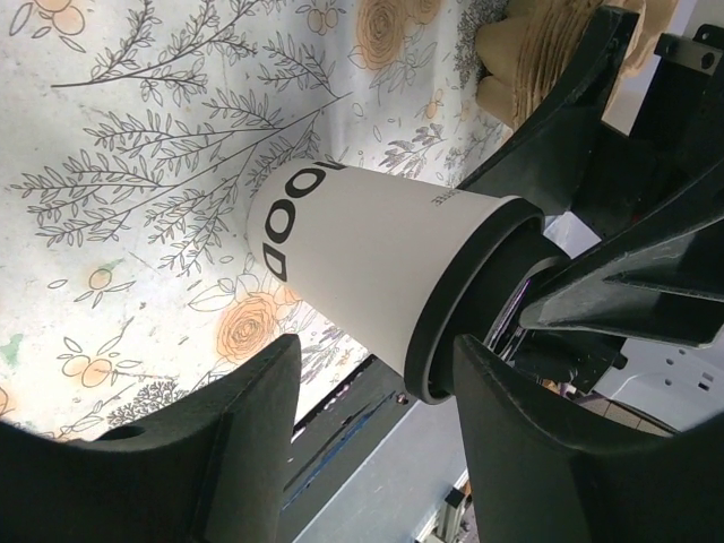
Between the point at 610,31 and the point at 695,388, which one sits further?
the point at 695,388

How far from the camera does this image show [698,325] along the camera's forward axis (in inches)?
7.20

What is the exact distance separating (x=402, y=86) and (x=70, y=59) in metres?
0.18

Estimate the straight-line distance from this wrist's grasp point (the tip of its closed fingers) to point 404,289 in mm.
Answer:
24

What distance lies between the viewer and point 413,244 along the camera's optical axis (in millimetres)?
169

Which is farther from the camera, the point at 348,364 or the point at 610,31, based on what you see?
the point at 348,364

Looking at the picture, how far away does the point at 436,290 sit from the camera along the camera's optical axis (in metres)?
0.16

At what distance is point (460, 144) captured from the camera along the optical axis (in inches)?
14.42

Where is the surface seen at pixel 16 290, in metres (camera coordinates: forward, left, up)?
(0.166, 0.115, -0.006)

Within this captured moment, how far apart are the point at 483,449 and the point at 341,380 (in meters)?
0.27

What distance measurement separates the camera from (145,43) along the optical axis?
167 millimetres

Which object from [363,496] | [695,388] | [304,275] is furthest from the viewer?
[363,496]

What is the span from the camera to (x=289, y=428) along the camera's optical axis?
0.409 feet

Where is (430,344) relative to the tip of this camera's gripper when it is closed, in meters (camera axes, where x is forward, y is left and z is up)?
(0.012, -0.018, -0.004)

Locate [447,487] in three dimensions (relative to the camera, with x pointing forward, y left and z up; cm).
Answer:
(78.2, -14.0, -35.2)

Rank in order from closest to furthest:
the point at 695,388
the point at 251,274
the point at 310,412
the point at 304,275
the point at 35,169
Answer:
the point at 35,169 → the point at 304,275 → the point at 251,274 → the point at 310,412 → the point at 695,388

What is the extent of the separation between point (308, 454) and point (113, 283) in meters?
0.23

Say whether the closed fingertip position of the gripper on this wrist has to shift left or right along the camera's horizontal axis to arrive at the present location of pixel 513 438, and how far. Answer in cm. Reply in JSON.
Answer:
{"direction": "right", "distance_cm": 1.9}

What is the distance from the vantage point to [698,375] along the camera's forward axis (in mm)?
388

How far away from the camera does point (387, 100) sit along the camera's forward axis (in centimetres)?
27.7

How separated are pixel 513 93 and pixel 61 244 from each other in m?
0.26

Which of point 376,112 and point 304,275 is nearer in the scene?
point 304,275

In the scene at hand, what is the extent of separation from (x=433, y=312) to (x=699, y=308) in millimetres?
112

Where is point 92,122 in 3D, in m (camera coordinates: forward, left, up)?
(0.164, 0.089, 0.049)

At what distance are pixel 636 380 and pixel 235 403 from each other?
1.309ft

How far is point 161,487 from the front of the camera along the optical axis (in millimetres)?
54

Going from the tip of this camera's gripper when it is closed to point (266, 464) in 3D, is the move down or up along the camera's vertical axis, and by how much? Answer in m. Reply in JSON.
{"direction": "down", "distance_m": 0.019}
